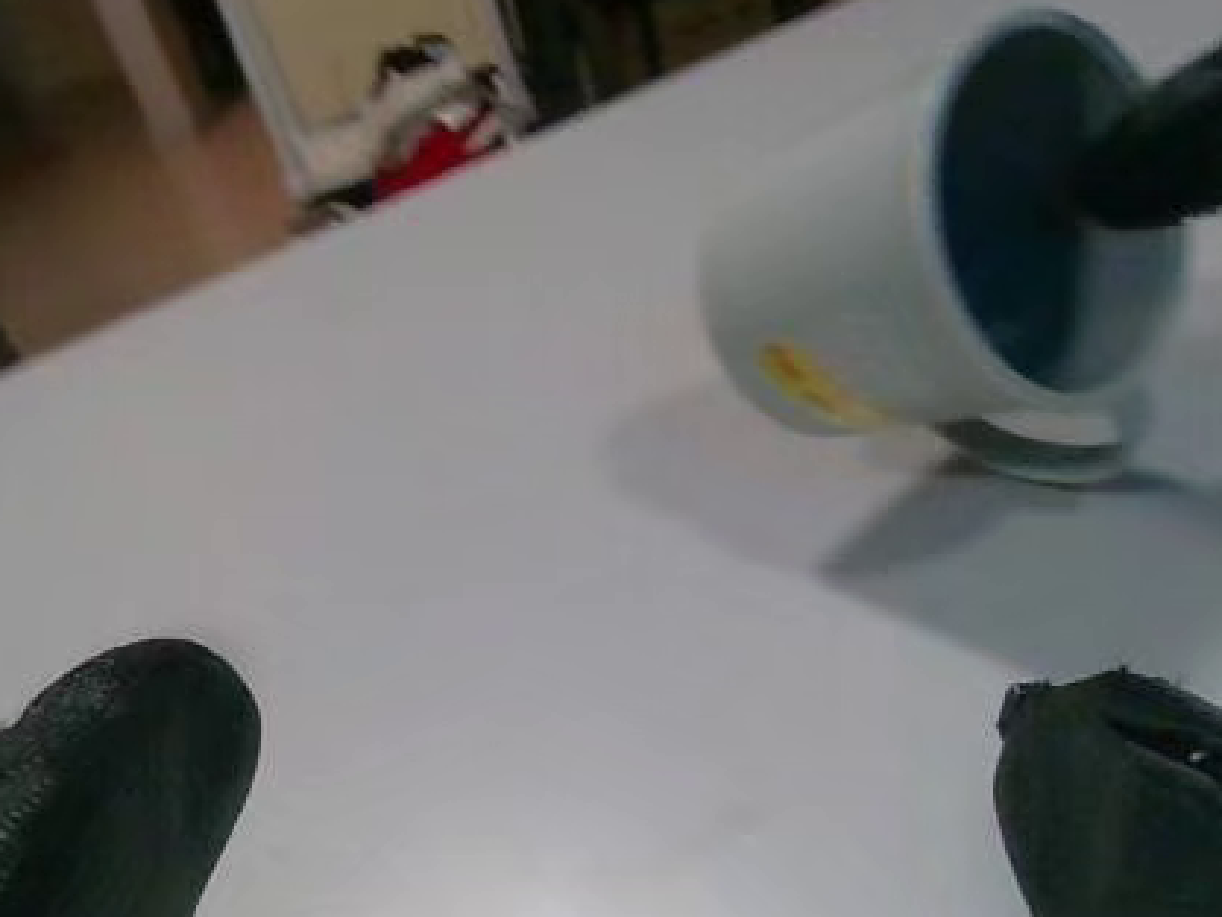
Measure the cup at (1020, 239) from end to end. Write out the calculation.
Actual span ≈ 9.8 cm
Edge pixels: (756, 184), (1186, 275)
Span in the image = √((1186 − 756)² + (275 − 184)²) = 440 px
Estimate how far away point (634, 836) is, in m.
0.253
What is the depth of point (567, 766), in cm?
27.5
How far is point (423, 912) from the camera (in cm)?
25.2
